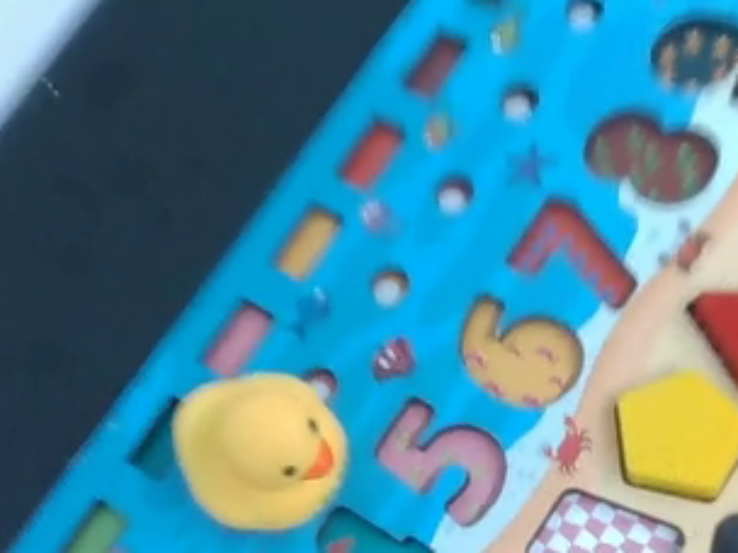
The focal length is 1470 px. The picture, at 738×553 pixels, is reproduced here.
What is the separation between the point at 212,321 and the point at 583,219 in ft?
0.379

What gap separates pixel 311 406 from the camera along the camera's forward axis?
40.3 centimetres

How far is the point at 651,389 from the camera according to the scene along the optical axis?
40.6cm

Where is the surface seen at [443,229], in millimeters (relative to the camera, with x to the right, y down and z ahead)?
(22, -14, 446)

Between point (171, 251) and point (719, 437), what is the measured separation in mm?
181

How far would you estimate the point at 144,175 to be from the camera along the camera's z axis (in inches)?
19.32

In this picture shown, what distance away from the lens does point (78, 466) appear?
0.440 meters

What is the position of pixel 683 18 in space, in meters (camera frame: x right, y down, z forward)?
(0.097, -0.080, 0.467)

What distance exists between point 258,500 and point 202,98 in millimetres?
161

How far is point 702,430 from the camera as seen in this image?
1.302 ft

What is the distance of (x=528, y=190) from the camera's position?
17.60 inches

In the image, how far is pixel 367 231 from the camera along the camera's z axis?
453 mm

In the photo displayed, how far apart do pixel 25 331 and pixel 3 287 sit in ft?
0.065

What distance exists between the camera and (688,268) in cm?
42.2

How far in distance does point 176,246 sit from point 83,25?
0.108 meters

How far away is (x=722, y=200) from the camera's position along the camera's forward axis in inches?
16.96

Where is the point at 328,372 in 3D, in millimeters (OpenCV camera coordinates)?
(-12, 28, 434)
